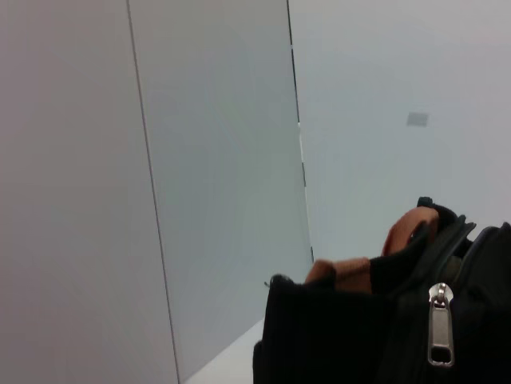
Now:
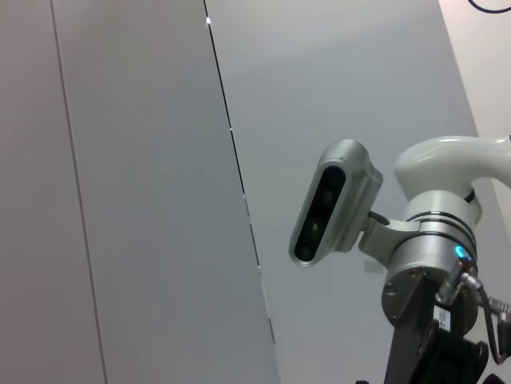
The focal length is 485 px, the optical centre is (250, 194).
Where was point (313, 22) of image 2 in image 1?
out of view
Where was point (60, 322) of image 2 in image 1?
[112, 126]
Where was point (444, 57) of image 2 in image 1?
out of view
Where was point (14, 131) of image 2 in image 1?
out of view
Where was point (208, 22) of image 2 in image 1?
out of view
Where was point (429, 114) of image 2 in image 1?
out of view
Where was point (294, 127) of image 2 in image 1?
out of view
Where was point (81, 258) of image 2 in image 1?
[131, 66]
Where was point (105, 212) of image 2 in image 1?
[155, 23]
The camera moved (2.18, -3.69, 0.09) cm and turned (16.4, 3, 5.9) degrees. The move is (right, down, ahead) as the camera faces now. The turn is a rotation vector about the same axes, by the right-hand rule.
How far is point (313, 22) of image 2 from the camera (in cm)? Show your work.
In image 1: out of view, so can't triangulate
Depth by eye ≈ 87.9 cm
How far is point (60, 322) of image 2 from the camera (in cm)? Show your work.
In image 1: (112, 126)
Lens distortion: small
Without the rotation = (112, 126) rotated by (-16.4, -3, -5.9) degrees = (84, 282)
Disparity in y = 282 - 322 = -40 px
Pixels from centre = 282 - 194 = 88 px
Depth = (focal length · move down - pixels from centre · move ahead) / disparity = (485 · (-3.69) - 88 · 0.09) / (-40) = (-1789.65 - 7.92) / (-40) = -1797.57 / (-40) = 44.9 cm
